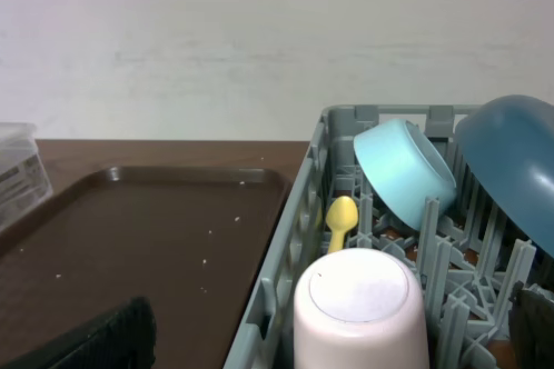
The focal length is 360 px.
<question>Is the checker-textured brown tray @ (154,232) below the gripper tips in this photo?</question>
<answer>No.</answer>
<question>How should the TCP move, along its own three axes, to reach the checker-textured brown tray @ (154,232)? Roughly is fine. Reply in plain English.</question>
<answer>Move 20 centimetres to the left, 14 centimetres down and 28 centimetres forward.</answer>
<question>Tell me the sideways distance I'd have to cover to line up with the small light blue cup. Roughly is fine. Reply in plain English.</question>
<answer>Should be 7 centimetres to the right.</answer>
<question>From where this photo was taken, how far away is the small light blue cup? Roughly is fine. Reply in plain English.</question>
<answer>Somewhere near 31 centimetres.</answer>
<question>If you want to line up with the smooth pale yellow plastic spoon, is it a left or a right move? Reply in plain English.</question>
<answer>Going by the photo, right.</answer>
